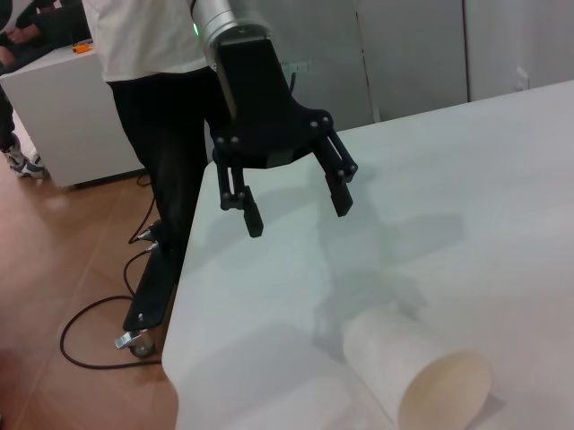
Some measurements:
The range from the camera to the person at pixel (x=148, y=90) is 1.26 m.
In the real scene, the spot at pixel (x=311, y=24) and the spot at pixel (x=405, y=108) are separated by 0.53 m, point to point.
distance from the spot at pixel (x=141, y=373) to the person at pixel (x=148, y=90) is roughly 0.82 m
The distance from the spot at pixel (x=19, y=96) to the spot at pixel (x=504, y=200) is 2.29 m.
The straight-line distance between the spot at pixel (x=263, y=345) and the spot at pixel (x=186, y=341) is 0.07 m.
